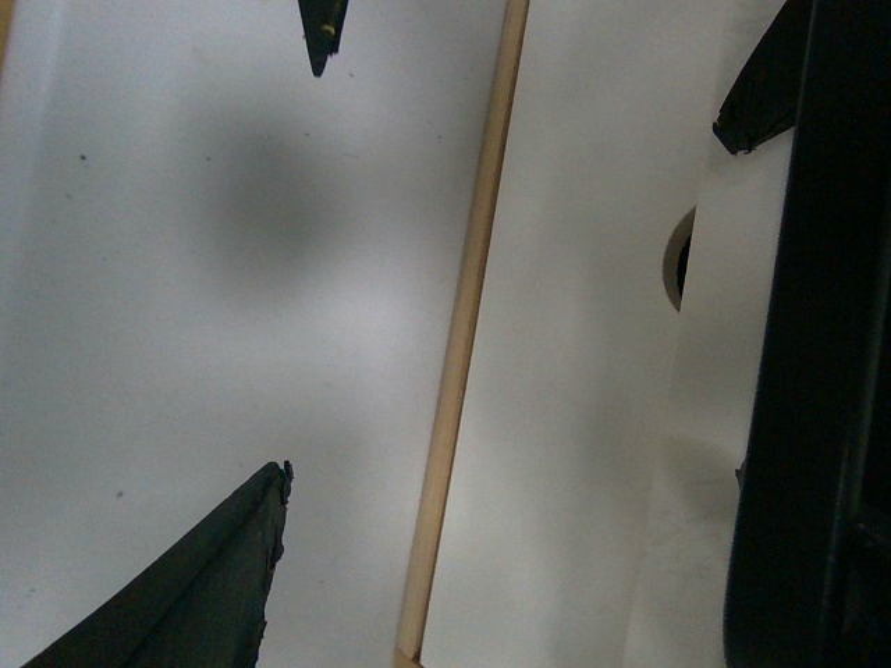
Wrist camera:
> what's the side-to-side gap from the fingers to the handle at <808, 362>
0.035 metres right
